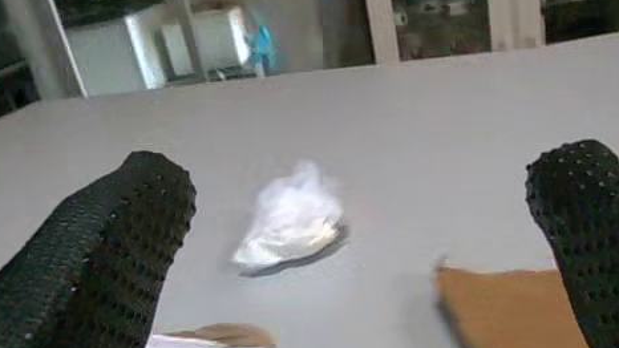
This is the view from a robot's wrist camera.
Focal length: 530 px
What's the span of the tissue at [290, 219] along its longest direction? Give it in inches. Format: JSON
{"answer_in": 2.7}

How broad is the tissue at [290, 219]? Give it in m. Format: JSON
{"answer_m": 0.045}

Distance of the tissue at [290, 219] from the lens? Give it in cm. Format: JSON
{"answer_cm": 29.1}

